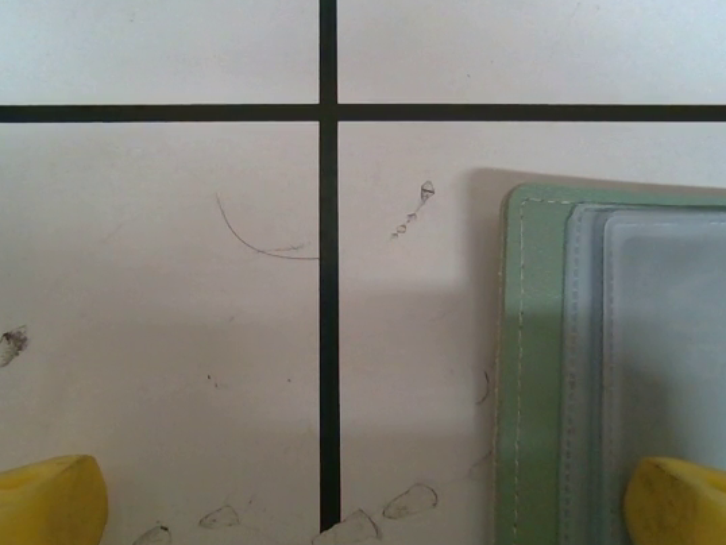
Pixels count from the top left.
**Question:** Is point (497,151) farther from the camera than point (26,468), or is it the other way around?
[A] point (497,151) [B] point (26,468)
**Answer:** A

**Question:** Is point (705,447) farther from the camera than point (477,2), or is it the other way around?
[A] point (705,447) [B] point (477,2)
**Answer:** B

**Question:** Work out how far point (587,470) is from point (705,447).
[A] 22 mm [B] 32 mm
**Answer:** A

